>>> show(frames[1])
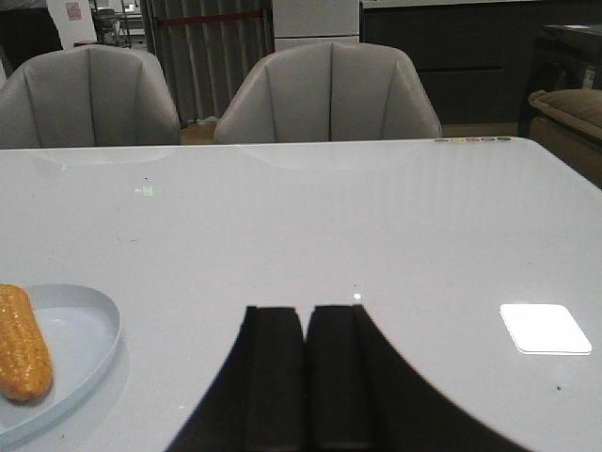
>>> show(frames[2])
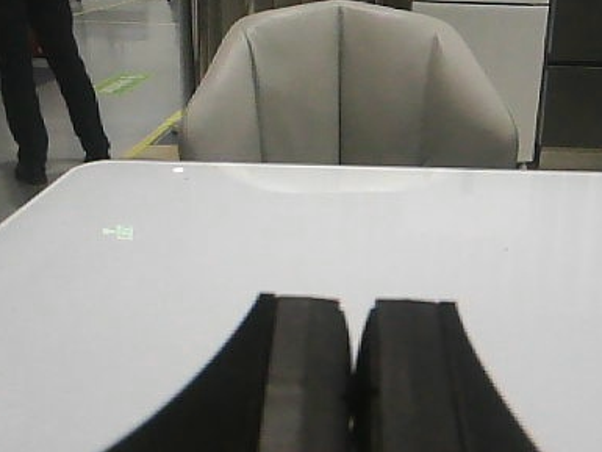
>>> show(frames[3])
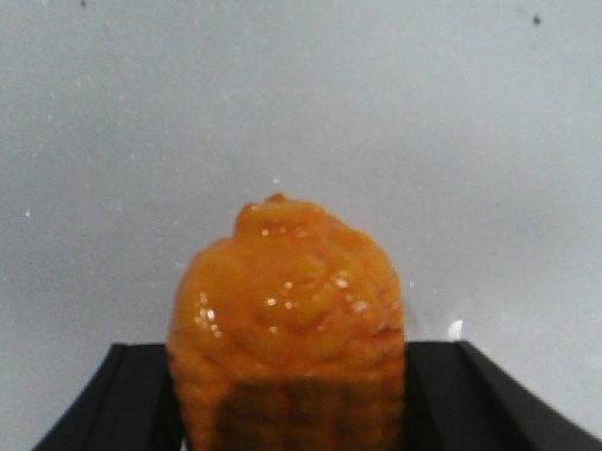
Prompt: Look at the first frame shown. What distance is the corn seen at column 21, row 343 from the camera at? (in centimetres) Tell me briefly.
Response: Estimated at 34.4 cm.

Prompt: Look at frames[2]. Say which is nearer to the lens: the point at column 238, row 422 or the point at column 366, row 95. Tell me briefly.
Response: Looks like the point at column 238, row 422.

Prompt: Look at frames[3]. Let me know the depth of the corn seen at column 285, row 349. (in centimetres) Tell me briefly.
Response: About 9.4 cm.

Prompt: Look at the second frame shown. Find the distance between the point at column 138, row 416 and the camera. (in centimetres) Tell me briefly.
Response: Somewhere near 46.0 cm.

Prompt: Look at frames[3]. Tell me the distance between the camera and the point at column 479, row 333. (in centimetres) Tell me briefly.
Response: Looks like 14.6 cm.

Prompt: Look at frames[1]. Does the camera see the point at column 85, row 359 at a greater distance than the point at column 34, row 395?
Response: Yes

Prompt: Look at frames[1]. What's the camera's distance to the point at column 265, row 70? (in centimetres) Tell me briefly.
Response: Depth: 101.5 cm.

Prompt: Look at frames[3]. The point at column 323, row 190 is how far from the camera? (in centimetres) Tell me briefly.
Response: Roughly 13.8 cm.

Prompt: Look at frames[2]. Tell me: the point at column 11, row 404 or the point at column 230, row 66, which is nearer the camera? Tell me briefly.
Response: The point at column 11, row 404 is nearer.

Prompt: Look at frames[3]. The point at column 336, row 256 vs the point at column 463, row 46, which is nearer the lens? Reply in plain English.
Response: The point at column 336, row 256, by the look of it.

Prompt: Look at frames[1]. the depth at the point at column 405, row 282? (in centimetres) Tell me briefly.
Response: It's 45.6 cm away.

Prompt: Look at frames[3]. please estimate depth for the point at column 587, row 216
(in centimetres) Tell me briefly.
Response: Looks like 14.1 cm.

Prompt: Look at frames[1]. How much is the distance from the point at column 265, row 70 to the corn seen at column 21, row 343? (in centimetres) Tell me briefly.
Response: Just about 79.8 cm.

